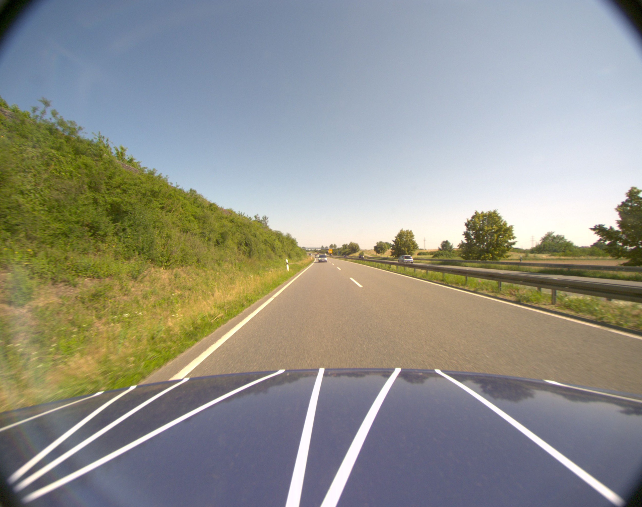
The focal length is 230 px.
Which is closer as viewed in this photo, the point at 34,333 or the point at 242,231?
the point at 34,333

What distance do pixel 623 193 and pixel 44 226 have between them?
100ft

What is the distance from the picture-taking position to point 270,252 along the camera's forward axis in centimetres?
2746

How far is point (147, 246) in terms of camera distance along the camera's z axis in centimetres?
923

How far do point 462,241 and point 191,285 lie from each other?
3395cm

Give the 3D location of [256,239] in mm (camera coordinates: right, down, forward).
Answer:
(-6448, -1660, 22298)

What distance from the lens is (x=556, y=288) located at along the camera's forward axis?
239 inches

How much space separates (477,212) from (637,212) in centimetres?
1532

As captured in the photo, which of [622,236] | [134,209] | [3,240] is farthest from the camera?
[622,236]

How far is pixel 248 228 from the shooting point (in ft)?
77.5

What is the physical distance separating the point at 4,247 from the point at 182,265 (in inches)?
220

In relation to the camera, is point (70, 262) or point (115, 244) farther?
point (115, 244)

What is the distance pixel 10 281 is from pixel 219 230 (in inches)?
467

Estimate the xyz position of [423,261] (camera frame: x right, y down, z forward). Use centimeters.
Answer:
(1736, 96, 3853)

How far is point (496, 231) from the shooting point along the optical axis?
2864 cm

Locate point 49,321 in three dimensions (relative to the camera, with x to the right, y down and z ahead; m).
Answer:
(-5.66, 1.35, 4.68)

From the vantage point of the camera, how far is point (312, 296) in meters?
9.02

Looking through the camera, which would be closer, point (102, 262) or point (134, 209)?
point (102, 262)

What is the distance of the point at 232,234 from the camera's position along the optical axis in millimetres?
16264

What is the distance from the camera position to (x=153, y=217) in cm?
1079

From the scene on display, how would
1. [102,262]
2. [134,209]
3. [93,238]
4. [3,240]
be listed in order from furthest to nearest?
1. [134,209]
2. [93,238]
3. [102,262]
4. [3,240]

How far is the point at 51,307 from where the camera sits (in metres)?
4.94

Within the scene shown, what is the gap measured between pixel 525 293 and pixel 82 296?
13.0m
